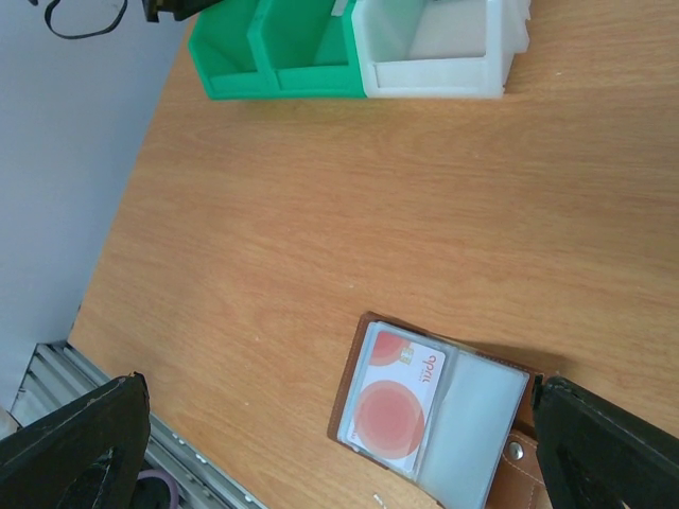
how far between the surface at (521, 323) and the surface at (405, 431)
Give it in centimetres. Around 11cm, point to point.
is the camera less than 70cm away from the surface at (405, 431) Yep
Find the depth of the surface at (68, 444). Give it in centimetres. 7cm from the camera.
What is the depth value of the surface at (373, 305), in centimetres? I'd say 34cm.
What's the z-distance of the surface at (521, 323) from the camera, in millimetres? Close to 277mm.
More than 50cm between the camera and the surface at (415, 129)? Nope
